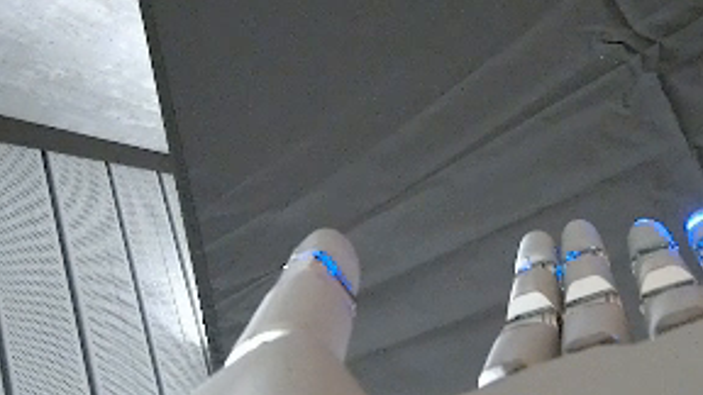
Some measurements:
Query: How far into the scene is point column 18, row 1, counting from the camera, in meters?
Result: 1.32 m
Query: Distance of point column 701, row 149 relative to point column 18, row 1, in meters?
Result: 1.38 m
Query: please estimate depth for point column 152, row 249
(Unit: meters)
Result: 1.91 m
